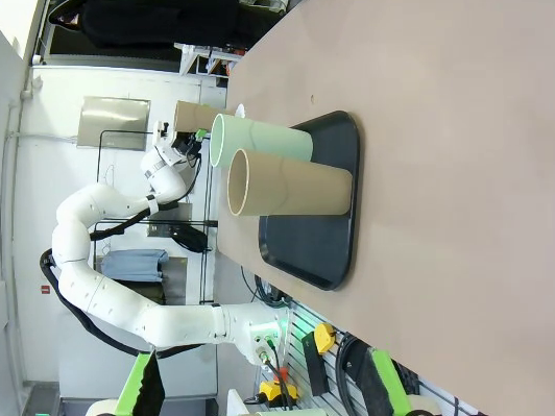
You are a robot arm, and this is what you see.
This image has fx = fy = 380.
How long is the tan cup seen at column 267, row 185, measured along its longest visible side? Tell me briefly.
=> Looks like 16.8 cm.
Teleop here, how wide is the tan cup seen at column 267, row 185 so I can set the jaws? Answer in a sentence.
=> I'd put it at 7.0 cm.
